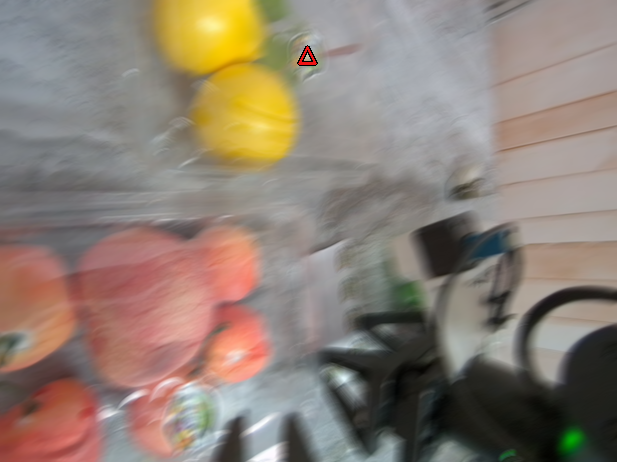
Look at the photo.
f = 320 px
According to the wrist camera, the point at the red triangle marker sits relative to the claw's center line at 0.095 metres up.
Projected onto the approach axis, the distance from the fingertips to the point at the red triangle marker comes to 0.132 metres.
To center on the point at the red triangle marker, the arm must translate right.
